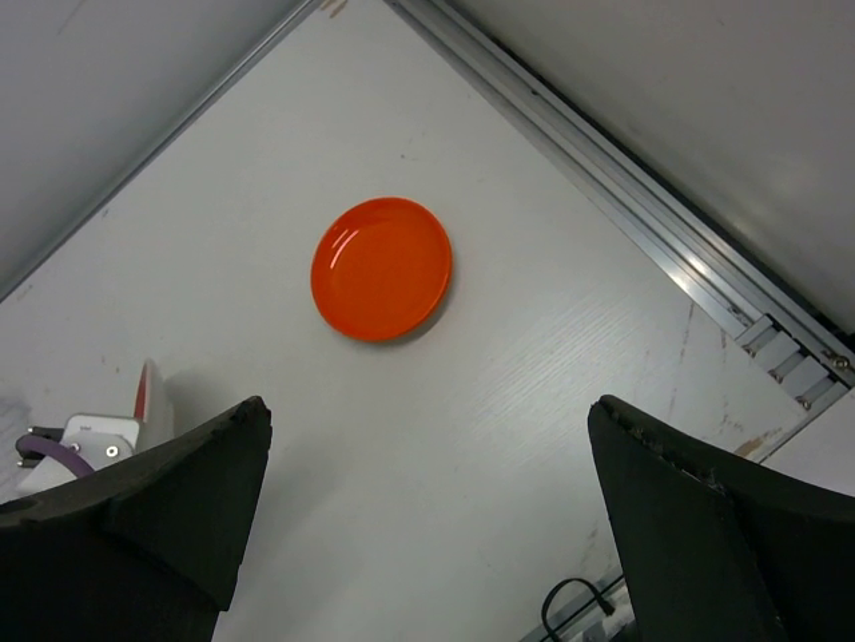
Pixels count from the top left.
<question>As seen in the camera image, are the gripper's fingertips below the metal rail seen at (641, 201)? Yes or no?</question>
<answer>yes</answer>
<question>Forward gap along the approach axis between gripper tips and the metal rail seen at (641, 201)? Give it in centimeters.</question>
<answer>33.9 cm</answer>
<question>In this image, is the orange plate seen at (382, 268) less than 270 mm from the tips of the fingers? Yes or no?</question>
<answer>no</answer>
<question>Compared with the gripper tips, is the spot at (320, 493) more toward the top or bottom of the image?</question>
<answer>bottom</answer>
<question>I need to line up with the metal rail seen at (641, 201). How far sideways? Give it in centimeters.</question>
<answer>right 20.4 cm</answer>
